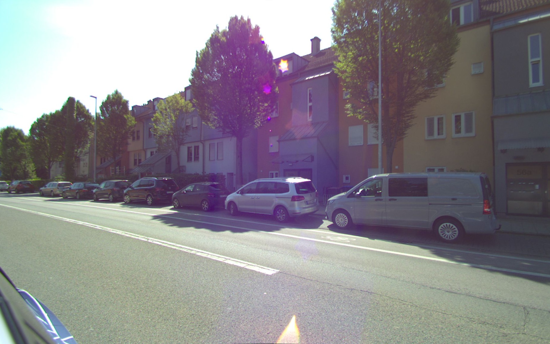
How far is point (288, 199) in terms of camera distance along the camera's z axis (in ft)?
36.5

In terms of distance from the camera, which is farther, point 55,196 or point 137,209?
point 55,196

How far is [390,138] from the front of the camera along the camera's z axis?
14281 mm

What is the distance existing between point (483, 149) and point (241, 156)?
46.0ft

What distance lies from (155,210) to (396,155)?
42.3 feet

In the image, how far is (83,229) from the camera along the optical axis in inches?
326

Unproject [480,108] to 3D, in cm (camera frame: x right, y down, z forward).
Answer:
(1033, -297, 1408)

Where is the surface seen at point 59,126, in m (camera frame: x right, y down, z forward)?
(-26.83, -5.50, 36.27)

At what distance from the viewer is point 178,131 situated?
24.3 metres

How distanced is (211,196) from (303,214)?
18.6 feet

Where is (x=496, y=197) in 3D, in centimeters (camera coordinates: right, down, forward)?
(575, 64, 729)

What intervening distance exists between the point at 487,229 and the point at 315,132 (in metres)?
11.3

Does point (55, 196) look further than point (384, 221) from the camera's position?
Yes

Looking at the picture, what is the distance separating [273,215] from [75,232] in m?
6.69

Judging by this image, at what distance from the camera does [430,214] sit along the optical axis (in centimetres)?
812

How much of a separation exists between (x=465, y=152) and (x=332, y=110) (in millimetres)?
7614

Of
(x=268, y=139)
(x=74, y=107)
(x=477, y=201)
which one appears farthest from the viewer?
(x=74, y=107)

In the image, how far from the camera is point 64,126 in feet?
119

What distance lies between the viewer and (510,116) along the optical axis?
37.4ft

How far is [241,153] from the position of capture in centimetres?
2035

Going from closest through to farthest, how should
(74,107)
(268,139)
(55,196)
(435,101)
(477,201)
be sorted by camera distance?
1. (477,201)
2. (435,101)
3. (268,139)
4. (55,196)
5. (74,107)

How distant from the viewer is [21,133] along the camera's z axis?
49.7 meters
